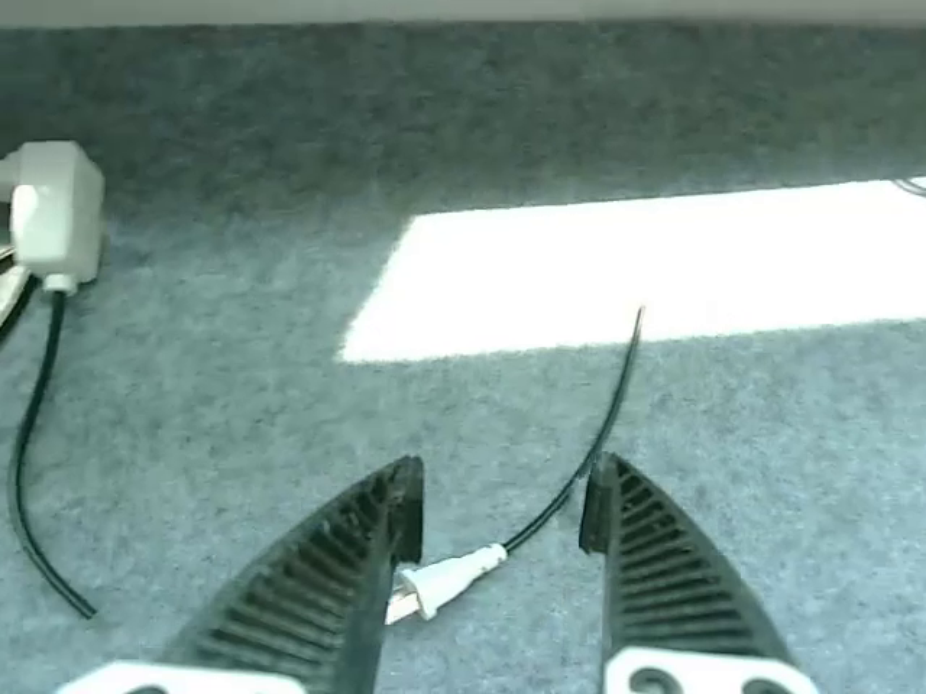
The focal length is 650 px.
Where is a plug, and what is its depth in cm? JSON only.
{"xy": [55, 213], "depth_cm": 24.4}
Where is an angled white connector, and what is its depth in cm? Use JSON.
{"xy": [426, 589], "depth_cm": 23.3}
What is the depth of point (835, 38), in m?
0.342
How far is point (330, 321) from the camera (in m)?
0.273
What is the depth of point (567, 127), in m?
0.310
